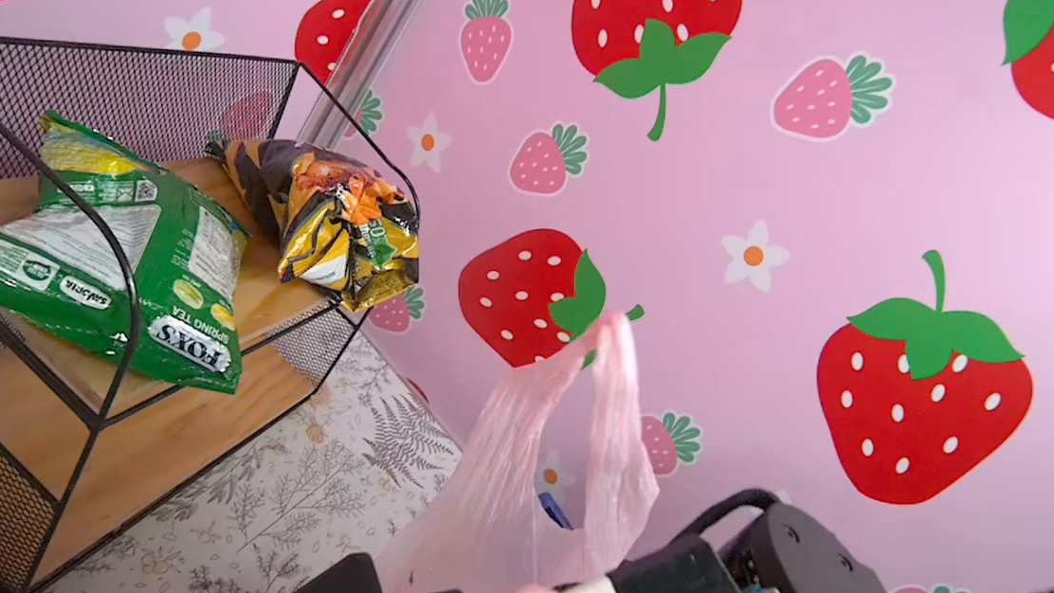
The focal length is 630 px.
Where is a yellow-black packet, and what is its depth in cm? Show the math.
Location: (337, 218)
Edges: (235, 185), (418, 263)
Span in pixels = √((418 - 235)² + (263 - 185)²) = 199 px
Real span ≈ 14.6 cm
Depth = focal length × real span / span in pixels = 630 × 14.6 / 199 = 46.2 cm
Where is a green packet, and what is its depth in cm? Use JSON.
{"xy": [41, 265], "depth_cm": 30.4}
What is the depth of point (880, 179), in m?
0.572
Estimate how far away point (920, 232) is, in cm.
56.6
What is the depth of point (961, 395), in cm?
57.5
